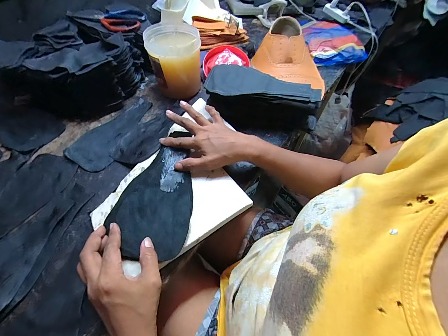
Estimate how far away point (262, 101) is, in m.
0.411
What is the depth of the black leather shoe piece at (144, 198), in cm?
34.5
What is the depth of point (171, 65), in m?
0.443
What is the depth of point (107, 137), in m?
0.449
